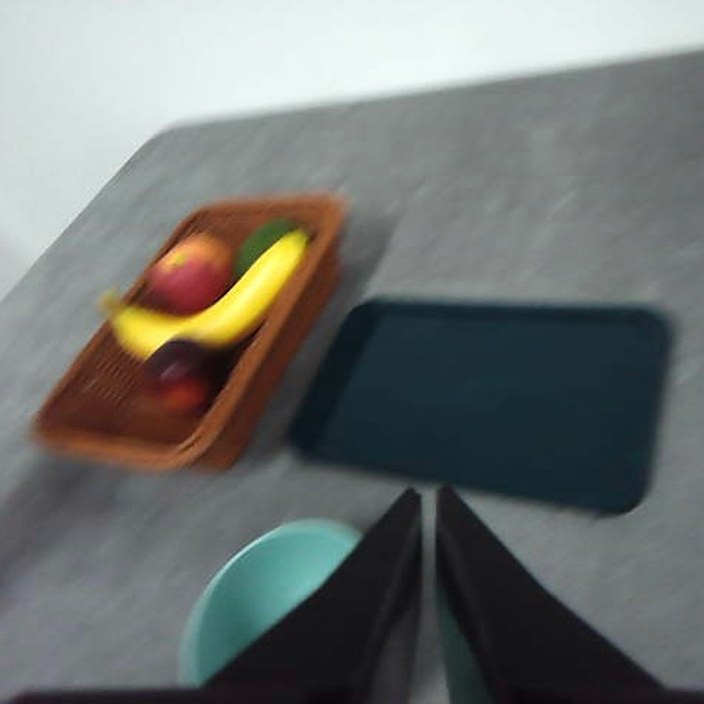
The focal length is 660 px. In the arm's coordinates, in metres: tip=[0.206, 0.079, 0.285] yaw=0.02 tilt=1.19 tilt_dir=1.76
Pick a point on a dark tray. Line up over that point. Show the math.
Dark tray: pixel (493, 398)
Going straight down, the gripper lands: below the picture
Error right in the picture: about -0.049 m
Error up in the picture: about 0.239 m
Picture right, in the arm's axes = (cos(yaw), sin(yaw)) = (cos(0.02), sin(0.02)) = (1.000, 0.020)
Picture up, in the arm's axes = (-sin(yaw), cos(yaw)) = (-0.020, 1.000)
Move = error right * picture right + error up * picture up = -0.049 * (1.000, 0.020) + 0.239 * (-0.020, 1.000) = (-0.054, 0.238) m
Goal = tip + move = (0.206, 0.079) + (-0.054, 0.238) = (0.152, 0.317) m
Length of the move = sqrt((-0.054)^2 + 0.238^2) = 0.244 m
Already lined up (within 0.02 m)? 0.244 >= 0.02, so no
